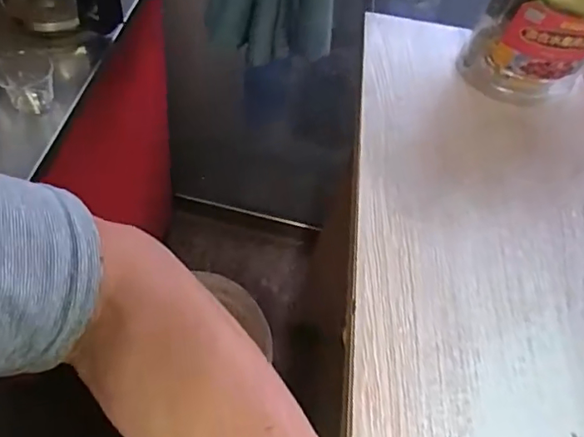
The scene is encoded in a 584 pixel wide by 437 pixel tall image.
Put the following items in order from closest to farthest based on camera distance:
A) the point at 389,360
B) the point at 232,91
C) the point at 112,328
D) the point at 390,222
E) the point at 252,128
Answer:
the point at 112,328 < the point at 389,360 < the point at 390,222 < the point at 232,91 < the point at 252,128

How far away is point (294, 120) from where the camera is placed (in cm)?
114.1

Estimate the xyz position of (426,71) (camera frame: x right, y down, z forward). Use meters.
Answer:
(0.140, -0.156, 0.563)

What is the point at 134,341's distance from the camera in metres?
0.277

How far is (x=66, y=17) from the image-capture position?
1.906 feet

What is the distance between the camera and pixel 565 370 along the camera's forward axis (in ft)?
1.300

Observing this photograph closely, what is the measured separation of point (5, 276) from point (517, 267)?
14.33 inches

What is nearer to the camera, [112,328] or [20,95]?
[112,328]

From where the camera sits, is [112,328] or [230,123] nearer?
[112,328]

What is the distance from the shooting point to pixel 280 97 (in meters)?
1.083

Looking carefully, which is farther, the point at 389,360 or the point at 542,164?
the point at 542,164

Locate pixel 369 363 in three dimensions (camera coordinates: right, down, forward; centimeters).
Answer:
(5.1, 9.6, 37.6)

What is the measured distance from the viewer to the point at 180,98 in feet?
3.246

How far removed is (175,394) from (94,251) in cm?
8.3

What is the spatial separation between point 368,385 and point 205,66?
69.1cm

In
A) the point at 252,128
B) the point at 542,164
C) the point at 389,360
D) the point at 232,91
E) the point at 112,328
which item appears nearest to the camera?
the point at 112,328

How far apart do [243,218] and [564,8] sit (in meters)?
0.893

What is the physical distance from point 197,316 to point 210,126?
2.717 ft

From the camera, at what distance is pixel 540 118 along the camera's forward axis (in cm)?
53.0

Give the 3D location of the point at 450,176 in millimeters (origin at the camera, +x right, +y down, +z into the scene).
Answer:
(140, -39, 486)

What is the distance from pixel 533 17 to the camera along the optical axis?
47.6 centimetres

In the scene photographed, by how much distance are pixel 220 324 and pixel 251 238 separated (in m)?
0.993

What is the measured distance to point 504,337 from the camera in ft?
1.330
